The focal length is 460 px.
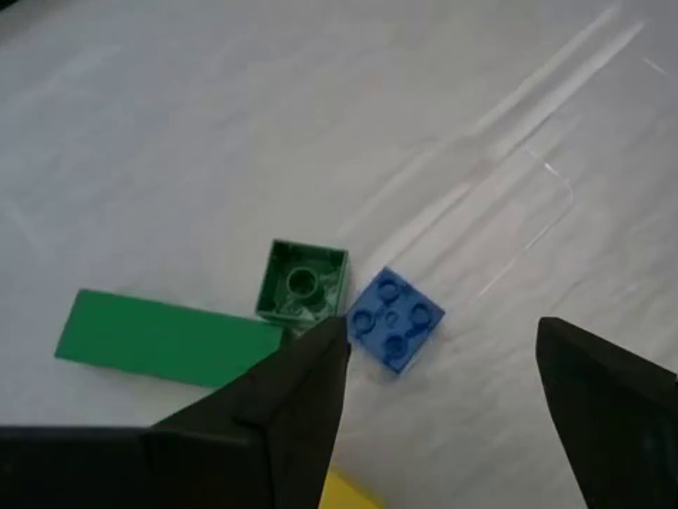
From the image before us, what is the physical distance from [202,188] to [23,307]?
97 mm

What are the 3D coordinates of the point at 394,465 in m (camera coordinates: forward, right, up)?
(0.187, 0.023, -0.088)

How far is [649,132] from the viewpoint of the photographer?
22.1 cm

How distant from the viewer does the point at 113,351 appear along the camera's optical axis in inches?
7.76

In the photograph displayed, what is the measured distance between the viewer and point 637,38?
239 millimetres

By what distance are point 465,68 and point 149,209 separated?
179mm

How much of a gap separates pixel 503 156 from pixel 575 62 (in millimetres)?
73

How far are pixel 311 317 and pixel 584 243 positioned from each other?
0.132 meters

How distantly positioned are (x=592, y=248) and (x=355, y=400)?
13.1 cm

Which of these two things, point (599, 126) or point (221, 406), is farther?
point (599, 126)

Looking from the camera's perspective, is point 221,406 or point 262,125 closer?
point 221,406

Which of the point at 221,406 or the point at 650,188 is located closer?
the point at 221,406

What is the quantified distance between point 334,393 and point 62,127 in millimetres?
234

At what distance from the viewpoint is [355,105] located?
0.792ft

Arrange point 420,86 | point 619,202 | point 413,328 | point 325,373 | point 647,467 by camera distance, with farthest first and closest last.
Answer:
1. point 420,86
2. point 619,202
3. point 413,328
4. point 325,373
5. point 647,467

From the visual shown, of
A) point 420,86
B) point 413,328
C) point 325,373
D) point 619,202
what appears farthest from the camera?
point 420,86

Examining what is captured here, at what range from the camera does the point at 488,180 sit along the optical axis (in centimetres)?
22.1

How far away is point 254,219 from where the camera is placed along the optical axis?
0.227 meters

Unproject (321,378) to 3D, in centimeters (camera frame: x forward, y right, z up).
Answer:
(8.4, -0.3, -2.3)

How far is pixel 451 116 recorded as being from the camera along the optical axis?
0.234 m

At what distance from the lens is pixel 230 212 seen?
9.02 inches

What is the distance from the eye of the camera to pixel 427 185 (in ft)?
0.733

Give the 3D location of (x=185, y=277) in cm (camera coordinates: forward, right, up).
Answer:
(22.1, -7.1, -1.1)
